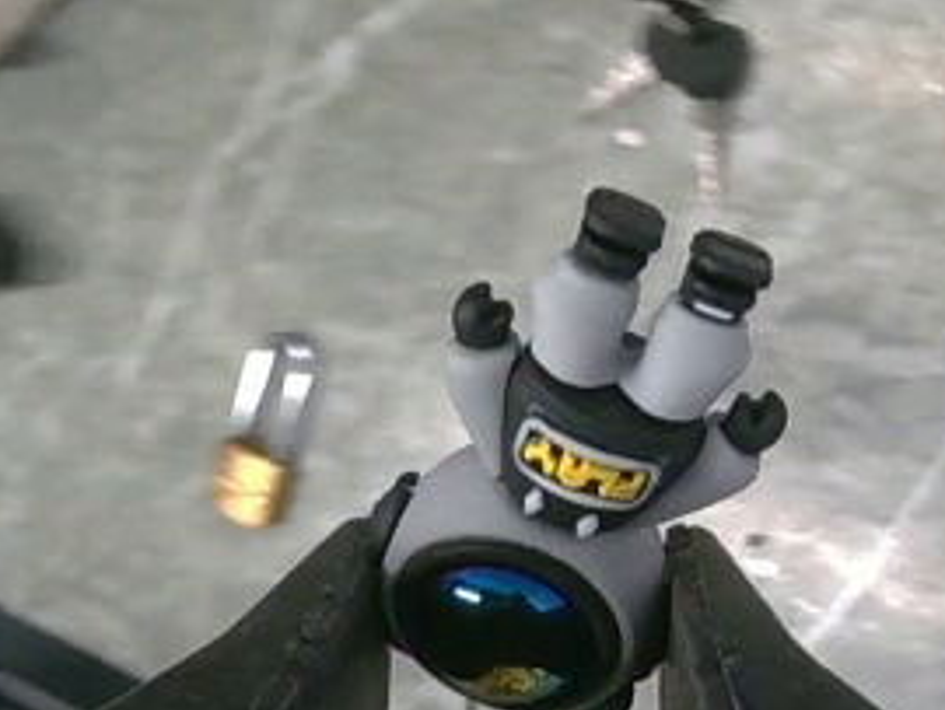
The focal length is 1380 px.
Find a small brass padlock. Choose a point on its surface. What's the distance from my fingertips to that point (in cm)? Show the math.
Where the fingertips would meet: at (526, 552), depth ~ 14.9 cm
Small brass padlock: at (257, 459), depth ~ 51.6 cm
Ahead = object depth - fingertip depth = 51.6 - 14.9 = 36.7 cm
Right of the fingertips ~ -11.4 cm
Down from the fingertips ~ 1.1 cm
Distance = sqrt(ahead**2 + right**2 + down**2) = sqrt(36.7**2 + (-11.4)**2 + 1.1**2) = 38.4 cm
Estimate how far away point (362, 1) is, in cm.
49.1
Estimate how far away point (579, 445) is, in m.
0.115
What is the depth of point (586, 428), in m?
0.114
